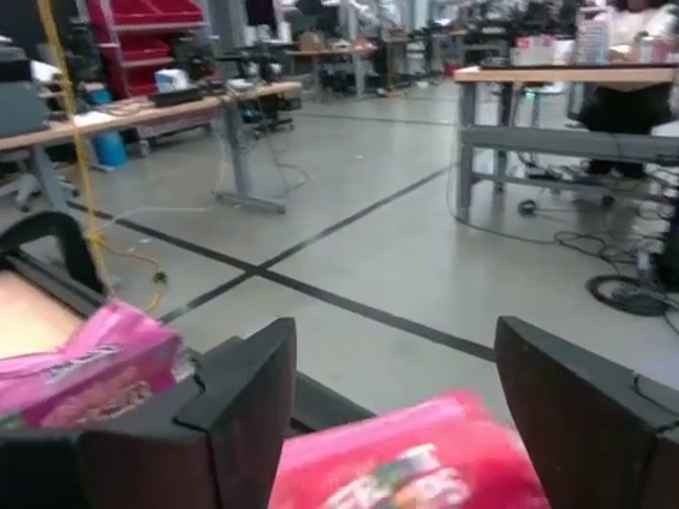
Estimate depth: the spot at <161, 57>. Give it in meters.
4.698

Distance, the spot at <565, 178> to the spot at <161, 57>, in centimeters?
409.7

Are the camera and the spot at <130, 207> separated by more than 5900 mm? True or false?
false

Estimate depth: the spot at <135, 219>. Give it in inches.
122.1

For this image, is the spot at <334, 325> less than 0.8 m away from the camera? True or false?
false

